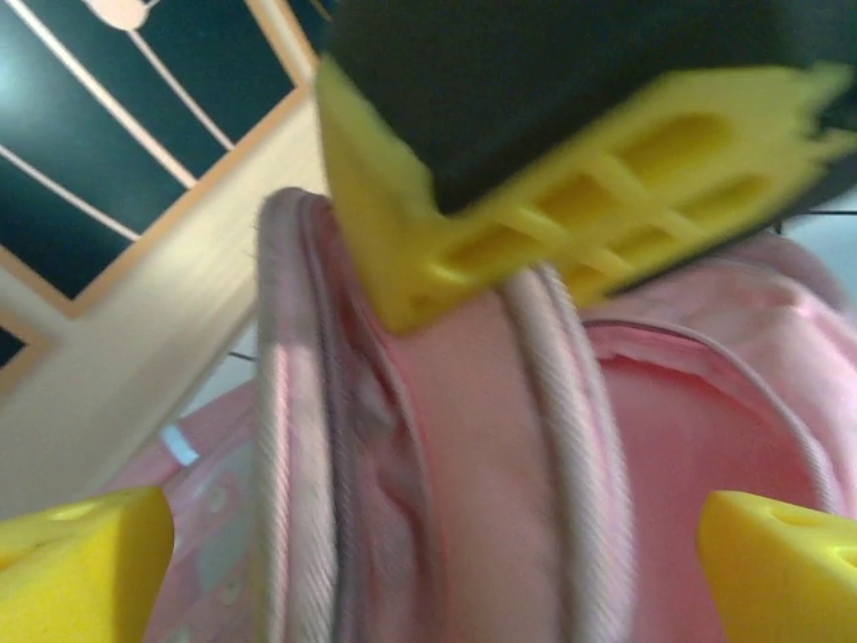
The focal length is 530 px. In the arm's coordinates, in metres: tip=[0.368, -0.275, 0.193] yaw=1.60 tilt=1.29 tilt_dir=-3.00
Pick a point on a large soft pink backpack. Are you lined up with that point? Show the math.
Large soft pink backpack: at (496, 474)
Going straight down, the gripper lands at: (434, 517)
Error right in the image ~ 0.017 m
Error up in the image ~ -0.006 m (measured parallel to the ground, though from here the point appears above the landing spot)
Image right, in the arm's axes = (cos(yaw), sin(yaw)) = (cos(1.60), sin(1.60)) = (-0.029, 1.000)
Image up, in the arm's axes = (-sin(yaw), cos(yaw)) = (-1.000, -0.029)
Move = error right * image right + error up * image up = 0.017 * (-0.029, 1.000) + (-0.006) * (-1.000, -0.029) = (0.006, 0.017) m
New position = tip + move = (0.368, -0.275) + (0.006, 0.017) = (0.374, -0.258) m
Length of the move = sqrt(0.006**2 + 0.017**2) = 0.018 m
Lined up (within 0.02 m)? 0.018 < 0.02, so yes
